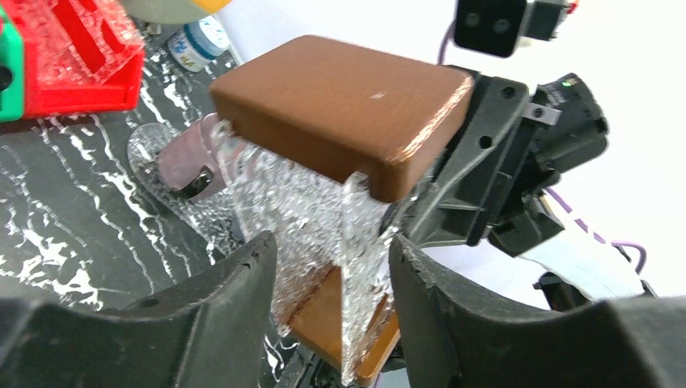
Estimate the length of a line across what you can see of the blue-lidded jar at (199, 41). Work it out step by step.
Real size ≈ 9.3 cm
Edges: (176, 60), (221, 25)
Size in the image = sqrt((221 - 176)^2 + (60 - 25)^2) = 57 px
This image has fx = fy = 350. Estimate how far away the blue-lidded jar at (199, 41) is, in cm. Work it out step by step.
Depth = focal length * real size / size in the image = 350 * 9.3 / 57 = 57.1 cm
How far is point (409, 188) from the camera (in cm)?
10.7
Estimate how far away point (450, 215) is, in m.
0.214
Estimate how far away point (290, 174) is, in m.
0.160
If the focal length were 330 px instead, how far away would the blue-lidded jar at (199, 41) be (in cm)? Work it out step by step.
Depth = focal length * real size / size in the image = 330 * 9.3 / 57 = 53.8 cm
